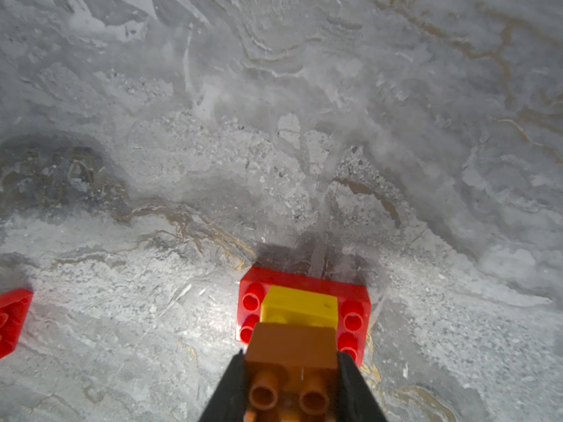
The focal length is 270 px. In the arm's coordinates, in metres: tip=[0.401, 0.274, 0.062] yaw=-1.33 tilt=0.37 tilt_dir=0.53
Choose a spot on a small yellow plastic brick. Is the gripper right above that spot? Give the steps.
Small yellow plastic brick: at (297, 306)
Spot straight below the gripper: (295, 370)
Gap right in the image: about -0.001 m
Gap up in the image: about 0.017 m
Image right, in the arm's axes = (cos(yaw), sin(yaw)) = (cos(-1.33), sin(-1.33)) = (0.238, -0.971)
Image up, in the arm's axes = (-sin(yaw), cos(yaw)) = (0.971, 0.238)
Move = gap right * image right + gap up * image up = -0.001 * (0.238, -0.971) + 0.017 * (0.971, 0.238) = (0.016, 0.005) m
Target = tip + move = (0.401, 0.274) + (0.016, 0.005) = (0.417, 0.279) m
Distance to move = sqrt(0.016^2 + 0.005^2) = 0.017 m
Lined up (within 0.02 m)? 0.017 < 0.02, so yes
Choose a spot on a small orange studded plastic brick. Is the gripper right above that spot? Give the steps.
Small orange studded plastic brick: at (291, 343)
Spot straight below the gripper: (295, 370)
Gap right in the image: about -0.001 m
Gap up in the image: about 0.012 m
Image right, in the arm's axes = (cos(yaw), sin(yaw)) = (cos(-1.33), sin(-1.33)) = (0.238, -0.971)
Image up, in the arm's axes = (-sin(yaw), cos(yaw)) = (0.971, 0.238)
Move = gap right * image right + gap up * image up = -0.001 * (0.238, -0.971) + 0.012 * (0.971, 0.238) = (0.011, 0.004) m
Target = tip + move = (0.401, 0.274) + (0.011, 0.004) = (0.412, 0.278) m
Distance to move = sqrt(0.011^2 + 0.004^2) = 0.012 m
Lined up (within 0.02 m)? 0.012 < 0.02, so yes
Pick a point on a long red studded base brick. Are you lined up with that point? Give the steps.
Long red studded base brick: at (303, 279)
Spot straight below the gripper: (295, 370)
Gap right in the image: about 0.000 m
Gap up in the image: about 0.016 m
Image right, in the arm's axes = (cos(yaw), sin(yaw)) = (cos(-1.33), sin(-1.33)) = (0.238, -0.971)
Image up, in the arm's axes = (-sin(yaw), cos(yaw)) = (0.971, 0.238)
Move = gap right * image right + gap up * image up = 0.000 * (0.238, -0.971) + 0.016 * (0.971, 0.238) = (0.016, 0.004) m
Target = tip + move = (0.401, 0.274) + (0.016, 0.004) = (0.417, 0.278) m
Distance to move = sqrt(0.016^2 + 0.004^2) = 0.016 m
Lined up (within 0.02 m)? 0.016 < 0.02, so yes
